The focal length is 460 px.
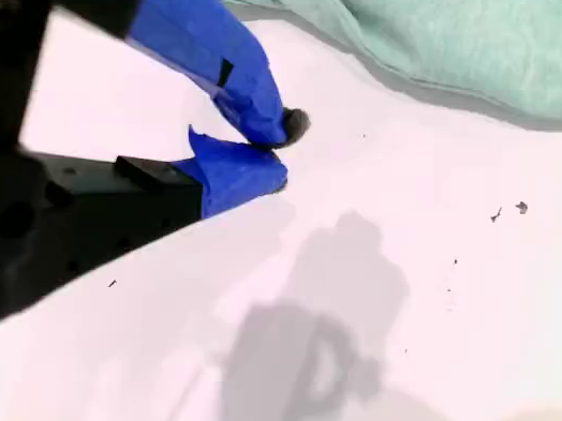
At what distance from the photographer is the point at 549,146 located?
0.481ft

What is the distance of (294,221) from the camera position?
0.188 m

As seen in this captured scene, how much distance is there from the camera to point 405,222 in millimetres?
165

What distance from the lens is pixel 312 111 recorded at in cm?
20.2

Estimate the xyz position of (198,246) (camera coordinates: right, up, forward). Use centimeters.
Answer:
(-3.5, -1.7, 20.5)

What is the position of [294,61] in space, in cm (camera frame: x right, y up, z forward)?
(0.6, 7.9, 21.6)

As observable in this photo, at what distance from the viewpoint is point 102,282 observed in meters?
0.228

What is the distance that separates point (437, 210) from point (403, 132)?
0.038 m

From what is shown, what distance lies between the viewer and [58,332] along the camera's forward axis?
0.231m

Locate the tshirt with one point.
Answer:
(469,11)

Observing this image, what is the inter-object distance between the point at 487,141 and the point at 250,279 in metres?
0.107

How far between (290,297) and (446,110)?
0.099 m

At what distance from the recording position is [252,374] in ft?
0.585

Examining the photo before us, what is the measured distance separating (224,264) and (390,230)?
7.2 cm

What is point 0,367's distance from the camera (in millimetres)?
244

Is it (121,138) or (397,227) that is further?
(121,138)

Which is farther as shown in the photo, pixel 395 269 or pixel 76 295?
pixel 76 295

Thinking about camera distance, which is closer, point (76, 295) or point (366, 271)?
point (366, 271)
